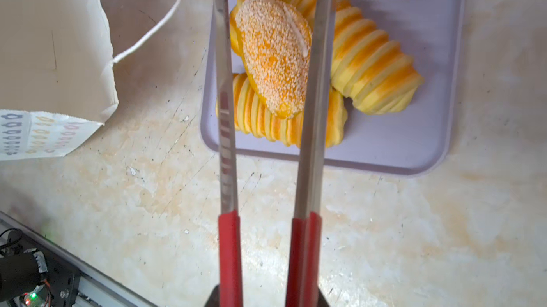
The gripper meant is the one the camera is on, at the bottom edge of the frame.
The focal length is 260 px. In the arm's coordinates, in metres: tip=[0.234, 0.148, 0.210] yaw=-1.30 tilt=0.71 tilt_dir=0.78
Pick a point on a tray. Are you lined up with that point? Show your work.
Tray: pixel (391, 146)
Going straight down, the gripper lands at: (335, 232)
Gap right in the picture ≈ 0.058 m
Gap up in the picture ≈ 0.081 m
Picture right, in the arm's axes = (cos(yaw), sin(yaw)) = (cos(-1.30), sin(-1.30)) = (0.267, -0.964)
Picture up, in the arm's axes = (-sin(yaw), cos(yaw)) = (0.964, 0.267)
Move = gap right × picture right + gap up × picture up = 0.058 × (0.267, -0.964) + 0.081 × (0.964, 0.267) = (0.094, -0.034) m
New position = tip + move = (0.234, 0.148) + (0.094, -0.034) = (0.328, 0.114) m
Length of the move = √(0.094² + (-0.034)²) = 0.100 m
Lined up (within 0.02 m)? 0.100 ≥ 0.02, so no
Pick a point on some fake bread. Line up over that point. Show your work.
Fake bread: pixel (274, 56)
Going straight down, the gripper lands at: (335, 232)
Gap right in the picture ≈ -0.029 m
Gap up in the picture ≈ 0.140 m
Picture right, in the arm's axes = (cos(yaw), sin(yaw)) = (cos(-1.30), sin(-1.30)) = (0.267, -0.964)
Picture up, in the arm's axes = (-sin(yaw), cos(yaw)) = (0.964, 0.267)
Move = gap right × picture right + gap up × picture up = -0.029 × (0.267, -0.964) + 0.140 × (0.964, 0.267) = (0.127, 0.065) m
New position = tip + move = (0.234, 0.148) + (0.127, 0.065) = (0.361, 0.213) m
Length of the move = √(0.127² + 0.065²) = 0.143 m
Lined up before moving (within 0.02 m)? 0.143 ≥ 0.02, so no
